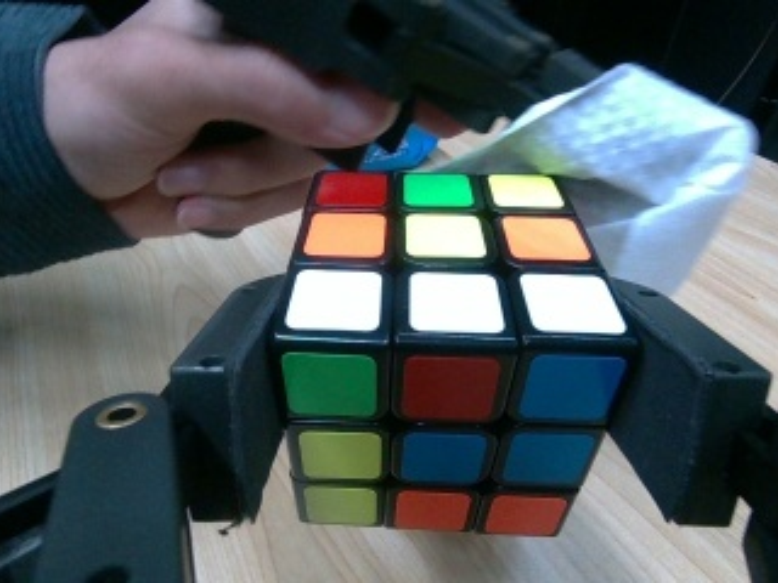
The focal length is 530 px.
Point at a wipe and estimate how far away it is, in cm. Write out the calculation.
Location: (626, 156)
Edges: (533, 109), (718, 220)
Size in the image = √((718 − 533)² + (220 − 109)²) = 216 px
True size ≈ 4.5 cm
Depth = focal length × true size / size in the image = 530 × 4.5 / 216 = 11.0 cm
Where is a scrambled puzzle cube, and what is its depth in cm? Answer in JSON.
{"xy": [446, 353], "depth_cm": 7.1}
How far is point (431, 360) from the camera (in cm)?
7.1
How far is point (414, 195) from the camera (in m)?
0.100
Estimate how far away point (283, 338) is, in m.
0.070
